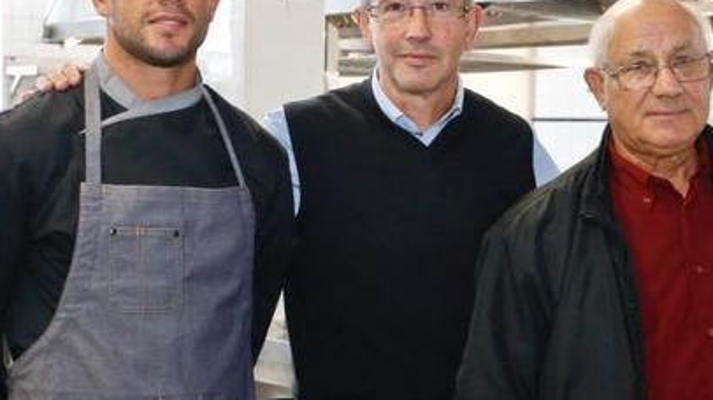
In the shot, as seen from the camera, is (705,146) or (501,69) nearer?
(705,146)

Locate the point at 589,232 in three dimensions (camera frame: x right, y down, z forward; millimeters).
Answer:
(327, 46, 1785)

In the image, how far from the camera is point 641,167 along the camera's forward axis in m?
1.87

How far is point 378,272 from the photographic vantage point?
213 centimetres

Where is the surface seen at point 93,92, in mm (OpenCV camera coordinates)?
(-379, -156, 1893)

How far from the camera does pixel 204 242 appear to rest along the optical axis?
1.88m

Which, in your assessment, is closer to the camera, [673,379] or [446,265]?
[673,379]

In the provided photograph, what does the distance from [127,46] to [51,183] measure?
0.75 ft

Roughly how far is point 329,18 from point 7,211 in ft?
12.1

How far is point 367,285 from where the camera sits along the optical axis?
2134 mm

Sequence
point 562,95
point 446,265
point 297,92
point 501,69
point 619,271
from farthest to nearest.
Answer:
point 562,95, point 501,69, point 297,92, point 446,265, point 619,271

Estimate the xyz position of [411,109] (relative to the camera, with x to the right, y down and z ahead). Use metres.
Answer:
(0.10, -0.16, 2.20)

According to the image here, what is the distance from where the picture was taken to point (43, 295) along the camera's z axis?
1.87 meters

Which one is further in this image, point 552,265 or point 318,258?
point 318,258

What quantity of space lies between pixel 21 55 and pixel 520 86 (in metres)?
3.52

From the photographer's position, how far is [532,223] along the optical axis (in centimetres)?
182

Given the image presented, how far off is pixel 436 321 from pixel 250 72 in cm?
168

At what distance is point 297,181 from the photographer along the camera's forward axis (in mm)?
2172

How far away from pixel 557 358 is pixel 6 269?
30.8 inches

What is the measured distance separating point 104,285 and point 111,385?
0.45ft

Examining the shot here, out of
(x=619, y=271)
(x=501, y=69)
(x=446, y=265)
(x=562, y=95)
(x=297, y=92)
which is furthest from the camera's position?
(x=562, y=95)

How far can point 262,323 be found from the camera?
214 centimetres

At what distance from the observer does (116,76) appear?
6.33ft
